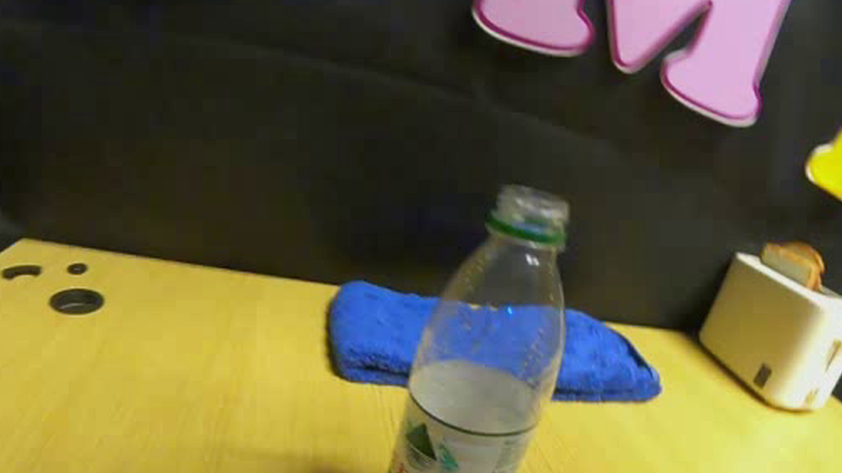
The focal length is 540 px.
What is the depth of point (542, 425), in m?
0.42
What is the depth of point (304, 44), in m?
0.42
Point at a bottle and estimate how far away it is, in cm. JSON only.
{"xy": [495, 331], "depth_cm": 21.0}
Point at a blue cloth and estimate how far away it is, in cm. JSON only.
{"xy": [376, 317], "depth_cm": 49.8}
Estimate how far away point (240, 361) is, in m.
0.42
